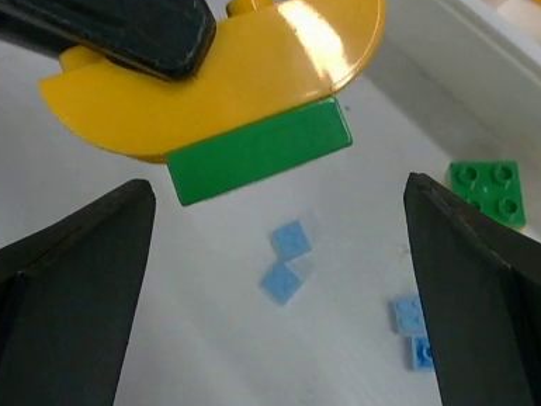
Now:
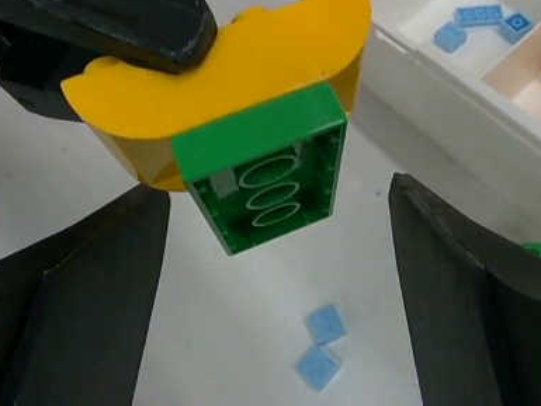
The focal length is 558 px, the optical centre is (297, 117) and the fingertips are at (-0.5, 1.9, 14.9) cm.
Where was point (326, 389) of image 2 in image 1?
[290, 304]
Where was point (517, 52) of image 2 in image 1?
out of view
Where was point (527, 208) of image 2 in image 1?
[501, 126]
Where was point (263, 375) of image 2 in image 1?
[226, 291]
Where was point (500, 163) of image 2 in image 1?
[479, 79]
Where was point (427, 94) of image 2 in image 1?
[405, 2]
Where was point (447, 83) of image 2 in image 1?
out of view
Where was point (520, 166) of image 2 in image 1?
[500, 82]
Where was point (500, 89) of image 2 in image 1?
out of view
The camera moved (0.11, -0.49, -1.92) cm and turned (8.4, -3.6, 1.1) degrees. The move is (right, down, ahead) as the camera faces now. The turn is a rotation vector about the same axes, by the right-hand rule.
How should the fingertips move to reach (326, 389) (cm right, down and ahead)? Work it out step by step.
In image 1: (290, 304)
Lens distortion: small, but the point shifts too little to triangulate reliably
Estimated depth ≈ 28.5 cm
Right of the camera = (x − centre x) × depth / focal length = (326 − 297) × 28.5 / 558 = 1.5 cm
Down from the camera = (y − centre y) × depth / focal length = (389 − 117) × 28.5 / 558 = 13.9 cm
From the fingertips = (right, down, depth) − fingertips = (1.5, 13.9, 28.5) − (-0.5, 1.9, 14.9) = (2.0, 12.0, 13.6) cm
If I closed now, would that point be between the fingertips? no
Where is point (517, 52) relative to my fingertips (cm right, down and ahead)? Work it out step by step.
In image 1: out of view, so can't triangulate
Estimated depth ≈ 30.2 cm
Right of the camera = (x − centre x) × depth / focal length = (517 − 297) × 30.2 / 558 = 11.9 cm
Down from the camera = (y − centre y) × depth / focal length = (52 − 117) × 30.2 / 558 = -3.5 cm
From the fingertips = (right, down, depth) − fingertips = (11.9, -3.5, 30.2) − (-0.5, 1.9, 14.9) = (12.4, -5.4, 15.3) cm
If I closed now, would that point be between the fingertips? no
